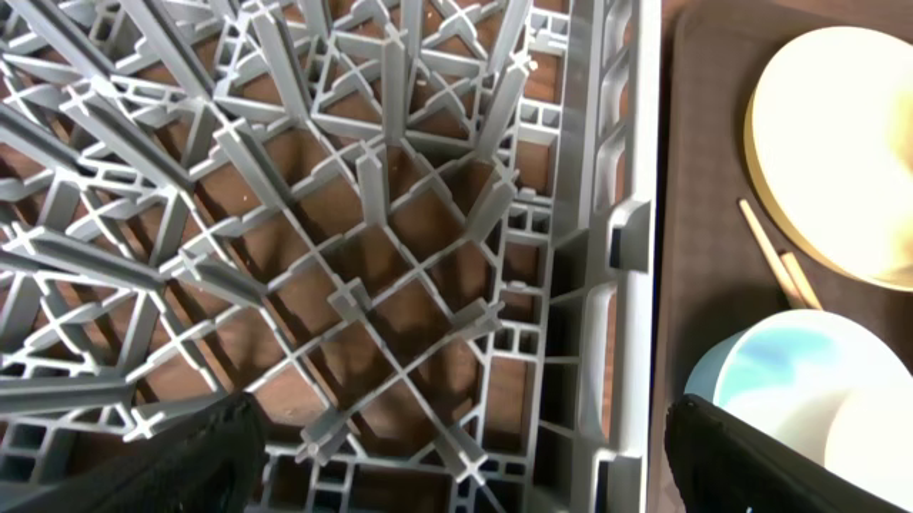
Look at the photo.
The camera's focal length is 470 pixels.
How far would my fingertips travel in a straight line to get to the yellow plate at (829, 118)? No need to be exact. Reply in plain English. Around 363 mm to the yellow plate at (829, 118).
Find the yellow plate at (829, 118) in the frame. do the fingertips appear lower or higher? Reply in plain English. The fingertips are lower in the frame.
